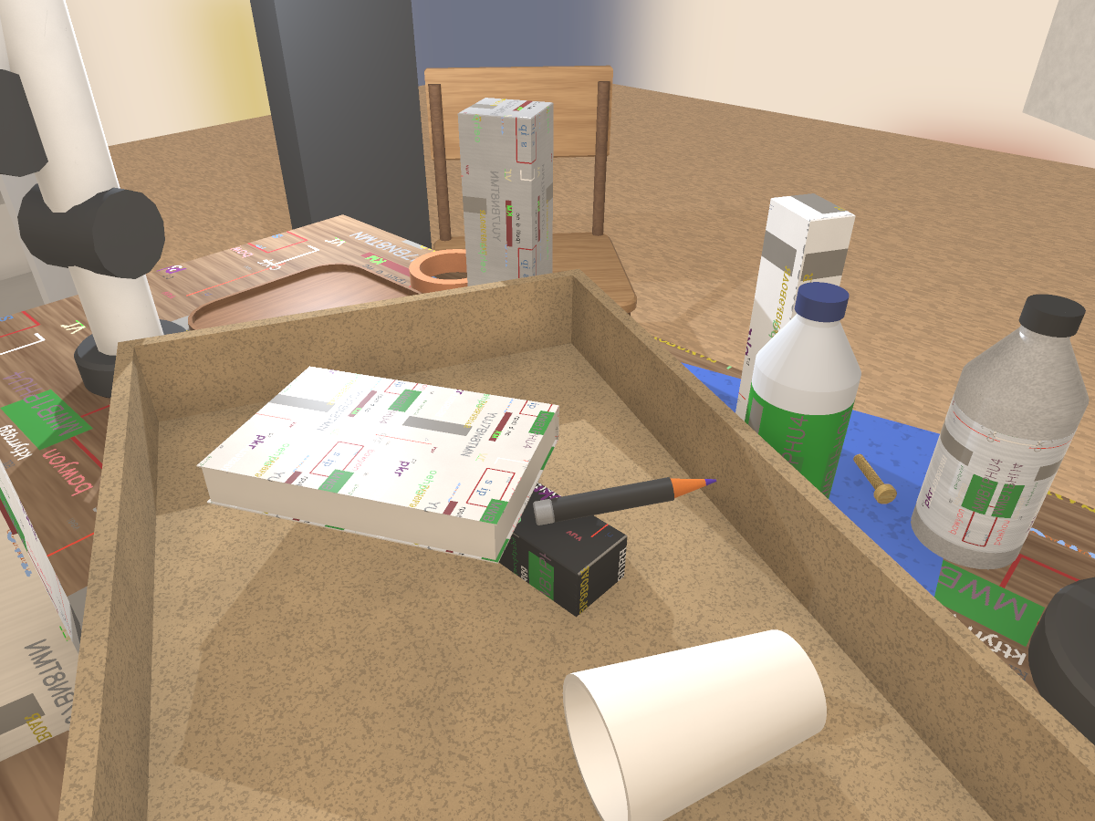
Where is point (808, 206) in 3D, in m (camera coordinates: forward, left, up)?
(0.539, -0.182, 0.142)

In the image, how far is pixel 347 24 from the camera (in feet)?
4.941

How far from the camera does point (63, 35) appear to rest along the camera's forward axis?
559mm

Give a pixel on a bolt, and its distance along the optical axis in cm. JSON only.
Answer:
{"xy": [881, 489], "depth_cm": 56.4}

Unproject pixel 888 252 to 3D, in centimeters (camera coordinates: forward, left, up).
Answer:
(306.3, -134.4, 62.4)

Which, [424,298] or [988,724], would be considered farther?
[424,298]

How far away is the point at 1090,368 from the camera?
2.310m

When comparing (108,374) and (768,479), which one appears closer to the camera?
(768,479)

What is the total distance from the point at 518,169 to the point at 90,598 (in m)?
0.486

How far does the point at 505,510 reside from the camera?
46.3 cm

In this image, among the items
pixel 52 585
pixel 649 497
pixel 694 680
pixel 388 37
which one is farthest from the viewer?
pixel 388 37

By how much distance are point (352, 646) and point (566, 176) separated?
3.664 m

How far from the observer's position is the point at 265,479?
47.7 centimetres

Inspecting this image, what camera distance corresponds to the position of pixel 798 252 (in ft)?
1.753

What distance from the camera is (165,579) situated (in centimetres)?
50.1

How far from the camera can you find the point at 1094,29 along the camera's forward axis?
14.586 feet

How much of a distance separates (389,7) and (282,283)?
95.0 centimetres

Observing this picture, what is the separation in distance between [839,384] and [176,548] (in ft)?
1.466
